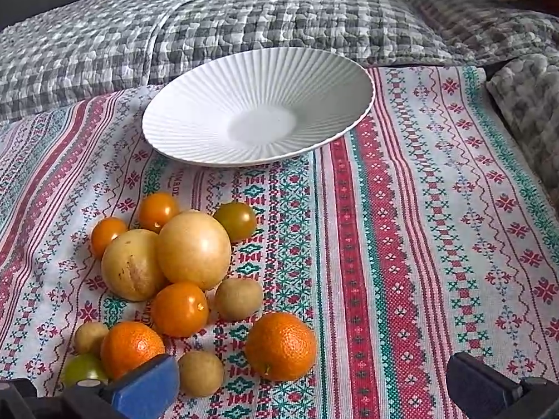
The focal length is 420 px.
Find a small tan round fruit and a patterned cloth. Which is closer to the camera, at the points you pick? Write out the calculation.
Small tan round fruit: pixel (199, 368), depth ≈ 21.0 cm
Patterned cloth: pixel (413, 237), depth ≈ 27.9 cm
Compare the depths: 21.0 < 27.9
Closer to the camera: small tan round fruit
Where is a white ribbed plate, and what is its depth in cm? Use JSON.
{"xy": [264, 104], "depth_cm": 39.6}
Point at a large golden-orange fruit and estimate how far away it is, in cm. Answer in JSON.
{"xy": [193, 242], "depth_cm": 24.5}
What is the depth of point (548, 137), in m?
0.323
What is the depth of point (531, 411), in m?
0.072
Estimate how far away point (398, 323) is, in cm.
23.9
